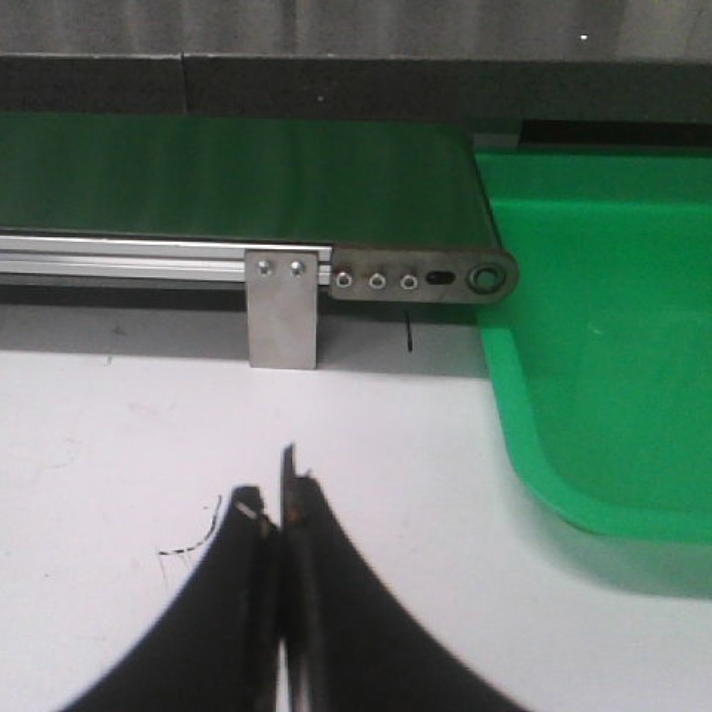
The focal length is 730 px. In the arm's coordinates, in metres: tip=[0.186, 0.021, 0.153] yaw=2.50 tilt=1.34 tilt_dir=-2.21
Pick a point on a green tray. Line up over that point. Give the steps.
Green tray: at (625, 343)
Where the gripper would land: below the picture
Offset right in the picture ≈ 0.176 m
Offset up in the picture ≈ 0.231 m
Picture right, in the arm's axes = (cos(yaw), sin(yaw)) = (cos(2.50), sin(2.50)) = (-0.801, 0.598)
Picture up, in the arm's axes = (-sin(yaw), cos(yaw)) = (-0.598, -0.801)
Move = offset right × picture right + offset up × picture up = 0.176 × (-0.801, 0.598) + 0.231 × (-0.598, -0.801) = (-0.279, -0.080) m
New position = tip + move = (0.186, 0.021) + (-0.279, -0.080) = (-0.093, -0.059) m
Distance to move = √((-0.279)² + (-0.080)²) = 0.290 m
Lined up before the move (within 0.02 m)? 0.290 ≥ 0.02, so no
